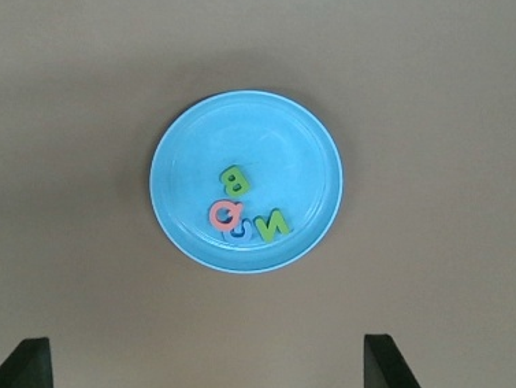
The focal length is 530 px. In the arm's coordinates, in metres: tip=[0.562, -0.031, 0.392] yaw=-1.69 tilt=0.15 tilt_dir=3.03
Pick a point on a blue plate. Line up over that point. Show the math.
Blue plate: at (192, 156)
Where the gripper would land: (227, 111)
Error right in the image ≈ -0.038 m
Error up in the image ≈ -0.048 m
Image right, in the arm's axes = (cos(yaw), sin(yaw)) = (cos(-1.69), sin(-1.69)) = (-0.119, -0.993)
Image up, in the arm's axes = (-sin(yaw), cos(yaw)) = (0.993, -0.119)
Move = error right · image right + error up · image up = -0.038 · (-0.119, -0.993) + (-0.048) · (0.993, -0.119) = (-0.043, 0.043) m
Goal = tip + move = (0.562, -0.031) + (-0.043, 0.043) = (0.519, 0.012) m
Distance to move = √((-0.043)² + 0.043²) = 0.061 m
Already lined up (within 0.02 m)? 0.061 ≥ 0.02, so no
